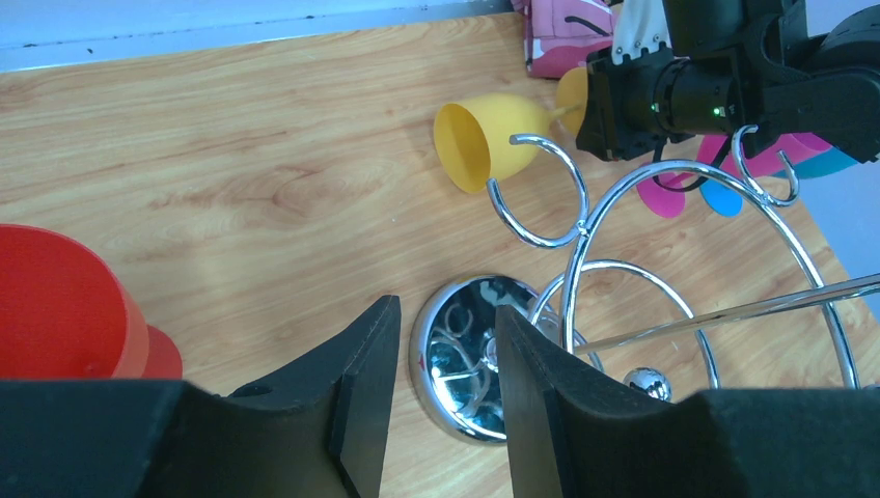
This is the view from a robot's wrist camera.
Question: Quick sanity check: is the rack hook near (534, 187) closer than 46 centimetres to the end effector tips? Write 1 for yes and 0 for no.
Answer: 1

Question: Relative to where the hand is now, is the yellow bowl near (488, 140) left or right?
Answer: right

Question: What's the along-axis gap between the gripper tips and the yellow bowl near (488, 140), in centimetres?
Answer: 24.3

